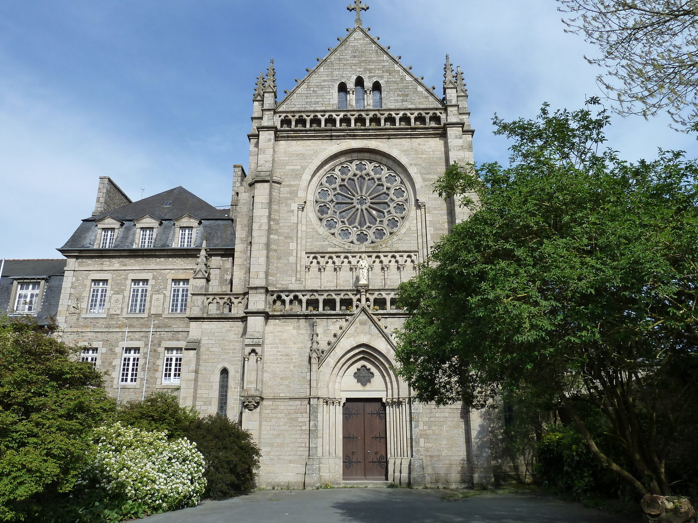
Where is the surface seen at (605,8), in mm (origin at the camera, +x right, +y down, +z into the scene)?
(2774, -2738, 6069)

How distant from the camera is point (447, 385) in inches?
514

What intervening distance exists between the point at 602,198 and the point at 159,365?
18468 millimetres

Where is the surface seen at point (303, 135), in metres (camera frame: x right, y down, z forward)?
(-1.81, -5.00, 22.17)

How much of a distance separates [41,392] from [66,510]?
8.28 feet

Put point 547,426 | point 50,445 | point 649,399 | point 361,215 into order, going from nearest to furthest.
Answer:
point 50,445, point 649,399, point 547,426, point 361,215

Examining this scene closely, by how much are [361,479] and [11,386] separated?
11413mm

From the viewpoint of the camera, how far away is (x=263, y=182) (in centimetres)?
2074

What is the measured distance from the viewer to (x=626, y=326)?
7866mm

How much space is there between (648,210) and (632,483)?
14.5ft

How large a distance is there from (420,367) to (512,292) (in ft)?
14.1

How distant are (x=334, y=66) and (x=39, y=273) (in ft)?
53.7

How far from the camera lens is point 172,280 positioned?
23.9m

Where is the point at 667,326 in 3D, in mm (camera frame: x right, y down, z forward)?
(4577, 933, 8111)

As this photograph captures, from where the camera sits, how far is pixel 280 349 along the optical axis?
61.0ft

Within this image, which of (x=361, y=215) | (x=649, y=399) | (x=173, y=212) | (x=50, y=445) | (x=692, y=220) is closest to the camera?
(x=692, y=220)

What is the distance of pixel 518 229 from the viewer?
30.6 feet

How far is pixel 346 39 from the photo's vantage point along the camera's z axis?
2438 centimetres

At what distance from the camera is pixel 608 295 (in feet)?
26.0

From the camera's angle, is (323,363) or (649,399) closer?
(649,399)

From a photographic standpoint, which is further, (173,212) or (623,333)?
(173,212)

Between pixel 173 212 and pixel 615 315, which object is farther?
pixel 173 212

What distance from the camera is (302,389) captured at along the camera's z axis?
18.2m
